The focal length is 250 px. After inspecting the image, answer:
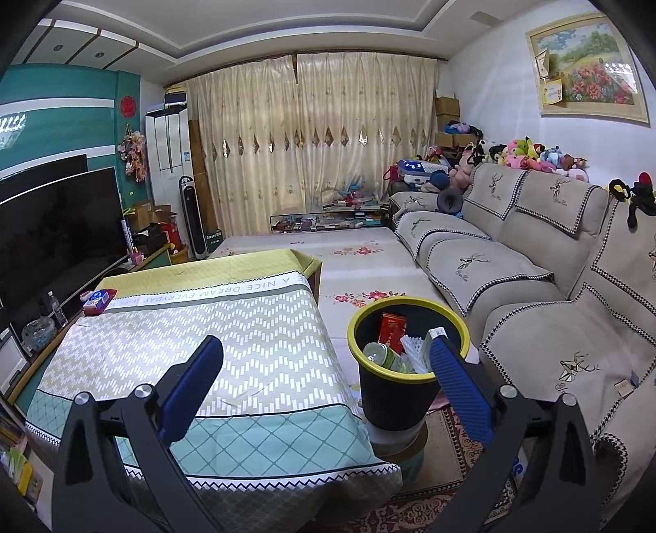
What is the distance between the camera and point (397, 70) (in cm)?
223.6

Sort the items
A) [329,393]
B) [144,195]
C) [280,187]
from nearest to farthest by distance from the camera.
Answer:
1. [329,393]
2. [144,195]
3. [280,187]

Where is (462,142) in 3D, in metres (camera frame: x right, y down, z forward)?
(1.385, -1.293, 2.045)

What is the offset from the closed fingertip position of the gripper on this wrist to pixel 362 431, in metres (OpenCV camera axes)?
(0.043, 0.159, 0.128)

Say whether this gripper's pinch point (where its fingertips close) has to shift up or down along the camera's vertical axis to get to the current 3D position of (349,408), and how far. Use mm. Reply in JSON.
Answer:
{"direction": "down", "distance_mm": 138}

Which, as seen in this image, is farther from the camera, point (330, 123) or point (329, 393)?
point (330, 123)

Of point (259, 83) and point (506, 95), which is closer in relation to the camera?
point (506, 95)

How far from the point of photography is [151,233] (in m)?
2.018

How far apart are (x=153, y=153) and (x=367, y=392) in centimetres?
301.9

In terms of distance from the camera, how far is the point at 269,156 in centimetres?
281.6

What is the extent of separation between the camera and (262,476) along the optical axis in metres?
0.186

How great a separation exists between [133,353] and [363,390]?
18.49 inches

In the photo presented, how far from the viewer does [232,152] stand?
2734 mm

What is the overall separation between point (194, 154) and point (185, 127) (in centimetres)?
39.4

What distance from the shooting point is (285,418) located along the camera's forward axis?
0.255 meters

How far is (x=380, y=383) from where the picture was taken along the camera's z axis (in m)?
0.403

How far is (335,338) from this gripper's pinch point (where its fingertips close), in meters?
1.062

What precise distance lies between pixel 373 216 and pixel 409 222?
0.811 meters

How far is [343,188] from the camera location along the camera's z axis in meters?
2.996

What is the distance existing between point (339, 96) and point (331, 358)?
3.019 metres

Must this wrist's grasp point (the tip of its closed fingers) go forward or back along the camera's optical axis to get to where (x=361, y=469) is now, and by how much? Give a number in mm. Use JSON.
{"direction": "forward", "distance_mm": 79}

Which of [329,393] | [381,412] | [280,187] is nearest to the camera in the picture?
[329,393]

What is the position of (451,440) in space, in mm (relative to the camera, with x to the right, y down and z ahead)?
(508, 693, 749)

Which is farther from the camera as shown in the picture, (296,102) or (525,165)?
(296,102)

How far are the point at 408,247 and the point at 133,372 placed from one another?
6.401 feet

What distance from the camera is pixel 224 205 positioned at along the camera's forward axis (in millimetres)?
2991

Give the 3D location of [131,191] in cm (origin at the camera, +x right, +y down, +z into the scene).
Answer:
(-213.0, -85.4, 205.5)
